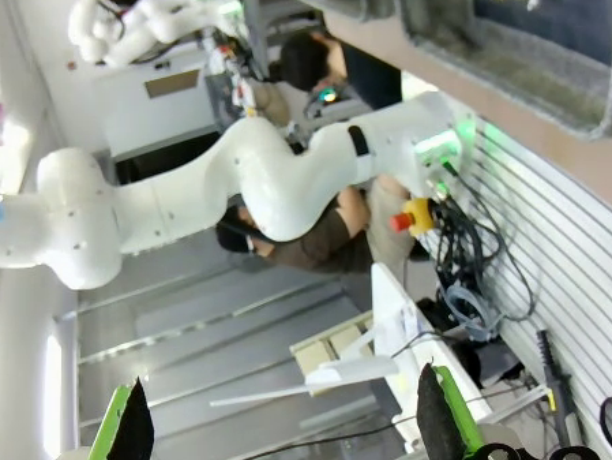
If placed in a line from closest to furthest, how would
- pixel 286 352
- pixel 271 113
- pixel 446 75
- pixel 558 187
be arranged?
1. pixel 446 75
2. pixel 558 187
3. pixel 271 113
4. pixel 286 352

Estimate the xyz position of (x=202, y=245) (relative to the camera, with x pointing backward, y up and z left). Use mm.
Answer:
(-4488, -134, 944)

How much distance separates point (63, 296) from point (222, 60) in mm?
2326

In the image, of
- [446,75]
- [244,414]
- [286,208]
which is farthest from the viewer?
[244,414]

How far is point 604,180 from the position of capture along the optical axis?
0.392 metres

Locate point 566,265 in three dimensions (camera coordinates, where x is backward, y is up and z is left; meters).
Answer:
(-0.682, -0.048, -0.394)

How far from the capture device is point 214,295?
13.286ft

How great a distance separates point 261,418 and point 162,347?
3.155ft

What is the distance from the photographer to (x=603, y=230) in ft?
1.932

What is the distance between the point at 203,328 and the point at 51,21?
3690 mm

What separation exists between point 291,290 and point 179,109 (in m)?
2.602

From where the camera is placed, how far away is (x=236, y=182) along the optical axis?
32.79 inches

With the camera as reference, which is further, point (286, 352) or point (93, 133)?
point (93, 133)

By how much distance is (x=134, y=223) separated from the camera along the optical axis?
29.48 inches

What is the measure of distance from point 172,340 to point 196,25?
2.423 m

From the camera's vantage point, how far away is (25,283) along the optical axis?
3010mm

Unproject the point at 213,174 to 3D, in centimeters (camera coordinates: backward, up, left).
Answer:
(-81.1, 9.3, 15.2)

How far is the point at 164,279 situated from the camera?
413.7cm

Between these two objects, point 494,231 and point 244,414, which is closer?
point 494,231

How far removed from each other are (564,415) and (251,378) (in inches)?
115.94

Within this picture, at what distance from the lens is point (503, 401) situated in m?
0.836

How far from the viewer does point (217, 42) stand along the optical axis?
2440 mm

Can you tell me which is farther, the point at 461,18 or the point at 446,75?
the point at 446,75
